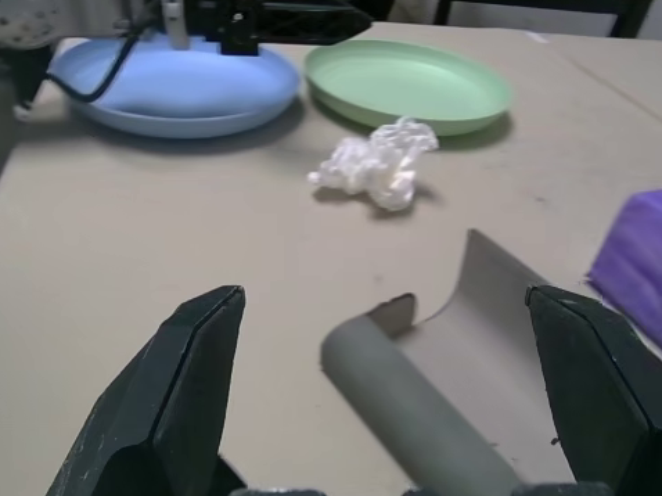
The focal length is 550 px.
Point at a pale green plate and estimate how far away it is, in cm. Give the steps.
Pixel: (374, 82)
Edges: (306, 73), (509, 100)
Size in pixels = √((509 - 306)² + (100 - 73)²) = 205 px
Real size ≈ 18.4 cm
Depth = focal length · real size / size in pixels = 550 · 18.4 / 205 = 49.4 cm
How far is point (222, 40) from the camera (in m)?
0.35
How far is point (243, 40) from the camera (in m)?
0.34
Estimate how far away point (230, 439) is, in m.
0.21
